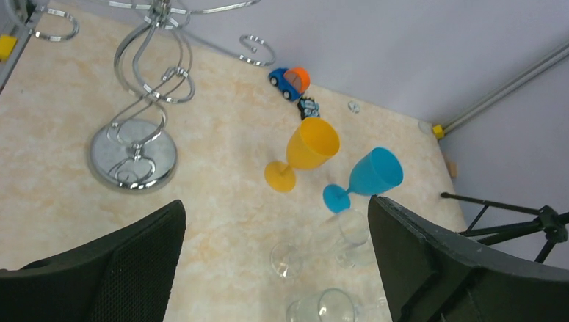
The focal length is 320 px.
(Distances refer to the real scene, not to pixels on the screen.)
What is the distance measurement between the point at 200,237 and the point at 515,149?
0.88 meters

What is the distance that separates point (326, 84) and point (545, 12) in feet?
1.75

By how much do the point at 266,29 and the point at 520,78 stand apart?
2.404 ft

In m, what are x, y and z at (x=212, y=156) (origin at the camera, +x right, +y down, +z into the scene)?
(-0.145, -0.009, 0.638)

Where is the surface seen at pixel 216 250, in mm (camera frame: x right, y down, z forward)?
(-118, 156, 551)

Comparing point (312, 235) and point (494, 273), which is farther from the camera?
point (312, 235)

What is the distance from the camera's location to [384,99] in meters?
0.97

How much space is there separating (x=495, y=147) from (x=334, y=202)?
0.58m

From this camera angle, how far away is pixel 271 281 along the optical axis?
56.9 cm

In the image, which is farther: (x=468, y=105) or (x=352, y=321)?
(x=468, y=105)

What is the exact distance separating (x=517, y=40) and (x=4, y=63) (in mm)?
1131

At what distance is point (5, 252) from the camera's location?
16.50 inches

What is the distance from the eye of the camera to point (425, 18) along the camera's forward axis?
740mm

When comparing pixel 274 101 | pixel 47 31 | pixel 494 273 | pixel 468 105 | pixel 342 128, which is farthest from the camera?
pixel 468 105

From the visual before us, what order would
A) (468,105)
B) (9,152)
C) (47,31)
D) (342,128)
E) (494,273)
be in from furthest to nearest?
1. (468,105)
2. (342,128)
3. (47,31)
4. (9,152)
5. (494,273)

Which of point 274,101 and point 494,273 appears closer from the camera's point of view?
point 494,273

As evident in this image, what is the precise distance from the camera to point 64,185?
0.49 m

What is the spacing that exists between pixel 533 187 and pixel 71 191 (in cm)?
105.0

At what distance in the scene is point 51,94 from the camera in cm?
55.0

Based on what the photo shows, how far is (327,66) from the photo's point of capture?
849 mm

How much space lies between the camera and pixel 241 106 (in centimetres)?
73.7

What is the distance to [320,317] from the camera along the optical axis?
1.542 feet

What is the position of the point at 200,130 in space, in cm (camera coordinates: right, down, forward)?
(-17.5, -6.4, 65.4)
